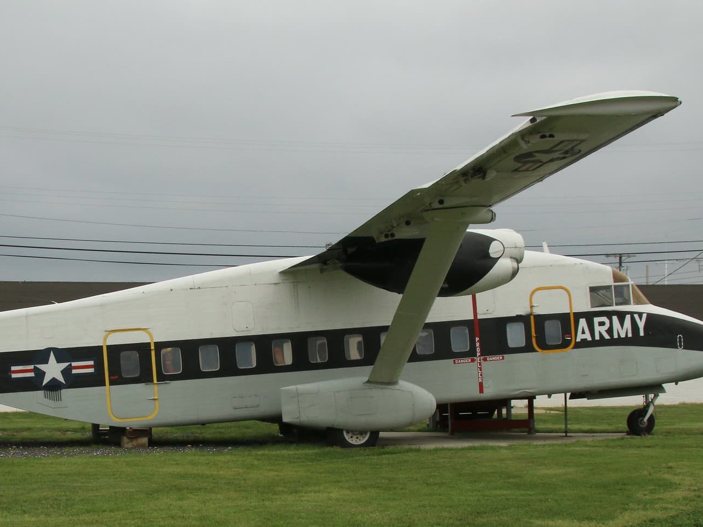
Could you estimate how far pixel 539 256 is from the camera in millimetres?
16193

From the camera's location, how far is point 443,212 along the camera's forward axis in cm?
1202

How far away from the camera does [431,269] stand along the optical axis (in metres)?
12.8

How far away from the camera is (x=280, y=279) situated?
49.7 ft

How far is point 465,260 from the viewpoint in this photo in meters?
13.8

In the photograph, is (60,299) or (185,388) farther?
(60,299)

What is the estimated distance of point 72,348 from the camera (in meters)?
14.5

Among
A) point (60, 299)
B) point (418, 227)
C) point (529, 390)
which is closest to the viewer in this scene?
point (418, 227)

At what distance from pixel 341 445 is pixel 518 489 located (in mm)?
5301

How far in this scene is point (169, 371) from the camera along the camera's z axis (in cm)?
1471

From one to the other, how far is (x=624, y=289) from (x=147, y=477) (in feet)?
31.8

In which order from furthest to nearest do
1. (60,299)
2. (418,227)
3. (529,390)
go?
(60,299), (529,390), (418,227)

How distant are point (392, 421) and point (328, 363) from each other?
1509 mm

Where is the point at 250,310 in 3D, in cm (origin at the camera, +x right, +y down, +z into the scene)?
(-177, 82, 1499)

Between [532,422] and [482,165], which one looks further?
[532,422]

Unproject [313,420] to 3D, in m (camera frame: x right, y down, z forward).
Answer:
(-0.65, 2.63, 14.42)

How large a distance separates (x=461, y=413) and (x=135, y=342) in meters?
6.60

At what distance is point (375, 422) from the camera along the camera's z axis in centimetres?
1447

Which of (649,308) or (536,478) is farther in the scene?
(649,308)

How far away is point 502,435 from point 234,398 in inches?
229

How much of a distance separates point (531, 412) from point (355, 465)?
5981 mm

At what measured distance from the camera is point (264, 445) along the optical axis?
15592 millimetres

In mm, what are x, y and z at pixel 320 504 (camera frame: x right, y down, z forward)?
(-328, 2508, 8967)
